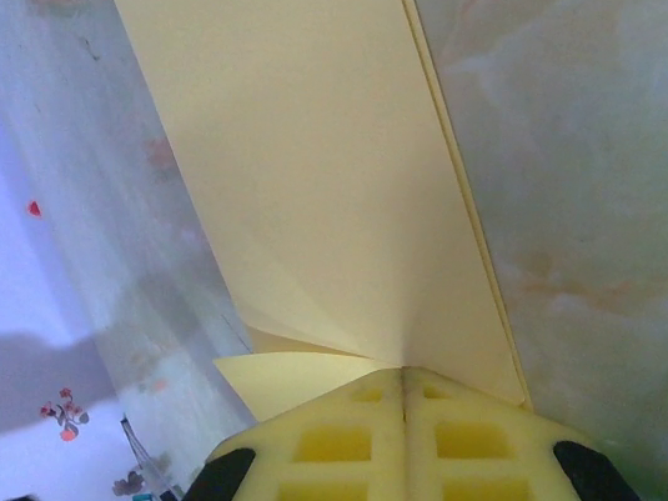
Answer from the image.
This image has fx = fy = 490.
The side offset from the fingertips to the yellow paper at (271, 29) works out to 2.4 cm left.
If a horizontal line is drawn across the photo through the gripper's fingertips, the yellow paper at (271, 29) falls above it.
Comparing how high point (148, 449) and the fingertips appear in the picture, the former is lower.
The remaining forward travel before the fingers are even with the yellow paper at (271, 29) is 2.2 cm.
